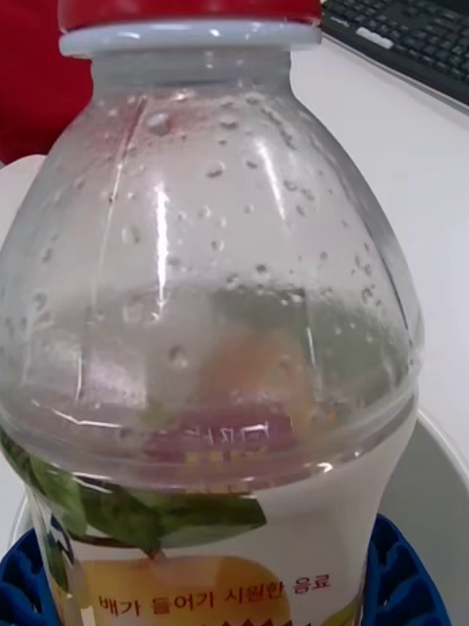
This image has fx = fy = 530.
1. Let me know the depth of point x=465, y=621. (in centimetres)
21.6 cm.
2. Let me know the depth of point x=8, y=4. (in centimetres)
63.3 cm.
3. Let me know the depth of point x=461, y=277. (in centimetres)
54.8 cm.
